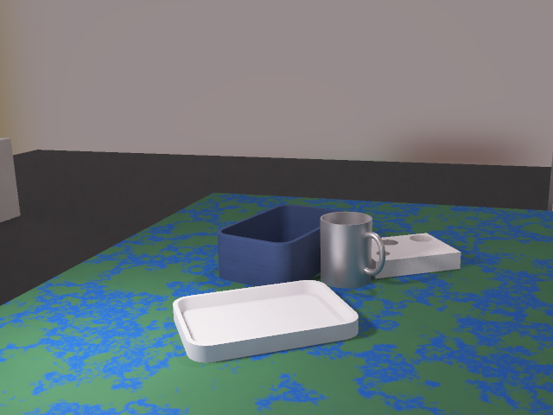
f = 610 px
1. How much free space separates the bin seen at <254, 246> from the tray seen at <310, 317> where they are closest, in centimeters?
2.3
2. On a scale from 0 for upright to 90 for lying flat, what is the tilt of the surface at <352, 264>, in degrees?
0
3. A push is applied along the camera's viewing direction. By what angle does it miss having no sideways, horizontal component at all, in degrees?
76
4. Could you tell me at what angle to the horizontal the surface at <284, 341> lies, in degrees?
90
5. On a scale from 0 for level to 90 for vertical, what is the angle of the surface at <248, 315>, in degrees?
0
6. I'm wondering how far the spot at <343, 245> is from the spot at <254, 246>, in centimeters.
14.4
